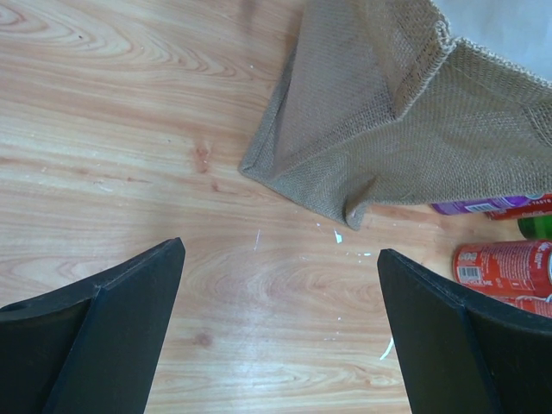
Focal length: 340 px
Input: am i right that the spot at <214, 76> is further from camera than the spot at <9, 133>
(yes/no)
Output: Yes.
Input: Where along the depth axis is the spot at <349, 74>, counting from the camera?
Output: 22.8cm.
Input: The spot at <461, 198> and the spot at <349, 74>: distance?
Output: 12.4cm.
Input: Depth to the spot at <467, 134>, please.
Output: 20.7cm.
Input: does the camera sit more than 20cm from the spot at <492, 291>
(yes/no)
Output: Yes.
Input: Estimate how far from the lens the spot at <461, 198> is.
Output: 25.2cm.
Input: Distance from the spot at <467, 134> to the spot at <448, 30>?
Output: 10.2cm.
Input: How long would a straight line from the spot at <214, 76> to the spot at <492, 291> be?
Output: 38.8cm.
